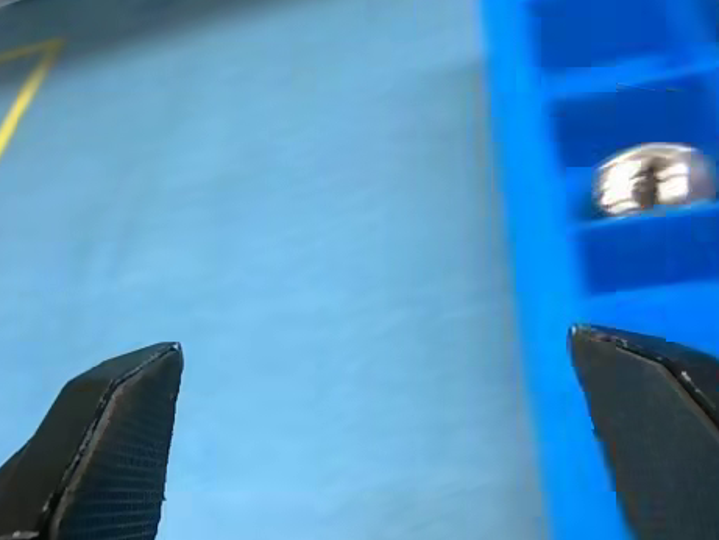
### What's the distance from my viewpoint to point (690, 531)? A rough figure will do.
Around 7 centimetres.

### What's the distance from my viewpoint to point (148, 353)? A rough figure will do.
Around 9 centimetres.

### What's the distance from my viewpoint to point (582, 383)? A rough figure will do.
Around 10 centimetres.

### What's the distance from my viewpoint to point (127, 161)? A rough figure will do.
Around 35 centimetres.

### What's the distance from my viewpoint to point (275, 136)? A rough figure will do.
Around 31 centimetres.

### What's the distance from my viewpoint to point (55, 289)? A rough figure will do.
Around 31 centimetres.

